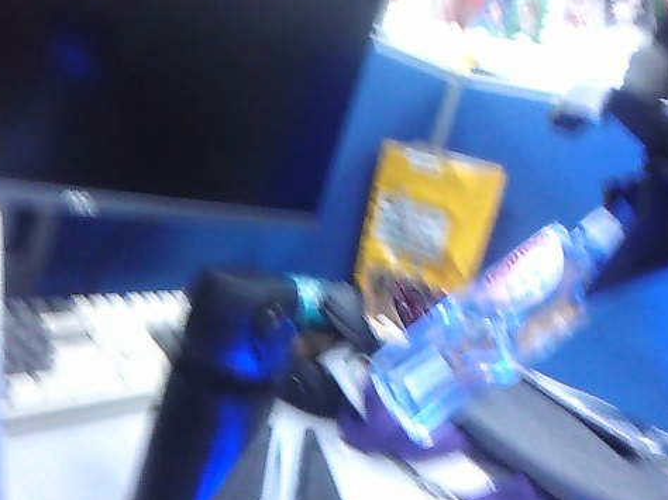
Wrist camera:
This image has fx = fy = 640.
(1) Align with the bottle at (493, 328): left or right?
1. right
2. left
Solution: 1
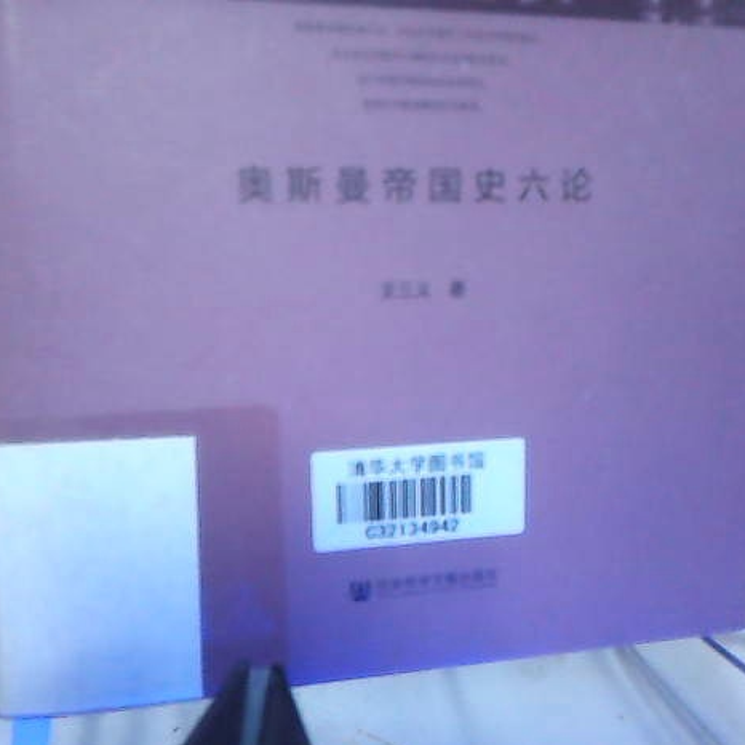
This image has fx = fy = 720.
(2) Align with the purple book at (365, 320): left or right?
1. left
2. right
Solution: 2
